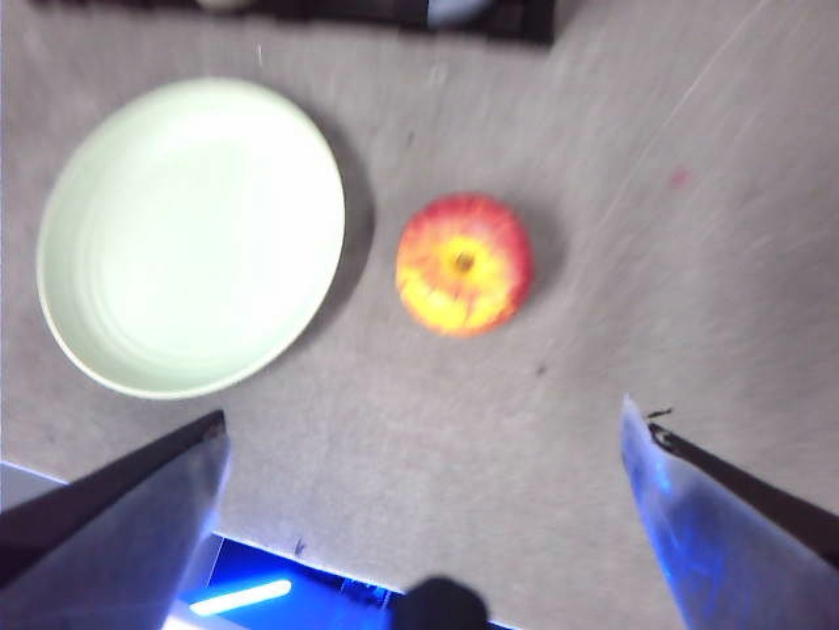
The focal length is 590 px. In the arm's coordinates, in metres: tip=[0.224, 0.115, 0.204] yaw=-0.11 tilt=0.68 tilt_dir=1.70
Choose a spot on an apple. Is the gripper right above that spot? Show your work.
Apple: at (464, 256)
Spot straight below the gripper: (492, 464)
Gap right in the image ≈ -0.007 m
Gap up in the image ≈ 0.094 m
Image right, in the arm's axes = (cos(yaw), sin(yaw)) = (cos(-0.11), sin(-0.11)) = (0.994, -0.110)
Image up, in the arm's axes = (-sin(yaw), cos(yaw)) = (0.110, 0.994)
Move = gap right · image right + gap up · image up = -0.007 · (0.994, -0.110) + 0.094 · (0.110, 0.994) = (0.003, 0.094) m
New position = tip + move = (0.224, 0.115) + (0.003, 0.094) = (0.227, 0.209) m
Distance to move = √(0.003² + 0.094²) = 0.094 m
Lined up (within 0.02 m)? 0.094 ≥ 0.02, so no
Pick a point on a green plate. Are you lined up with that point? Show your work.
Green plate: at (193, 223)
Spot straight below the gripper: (492, 464)
Gap right in the image ≈ -0.191 m
Gap up in the image ≈ 0.150 m
Image right, in the arm's axes = (cos(yaw), sin(yaw)) = (cos(-0.11), sin(-0.11)) = (0.994, -0.110)
Image up, in the arm's axes = (-sin(yaw), cos(yaw)) = (0.110, 0.994)
Move = gap right · image right + gap up · image up = -0.191 · (0.994, -0.110) + 0.150 · (0.110, 0.994) = (-0.173, 0.170) m
New position = tip + move = (0.224, 0.115) + (-0.173, 0.170) = (0.051, 0.285) m
Distance to move = √((-0.173)² + 0.170²) = 0.243 m
Lined up (within 0.02 m)? 0.243 ≥ 0.02, so no
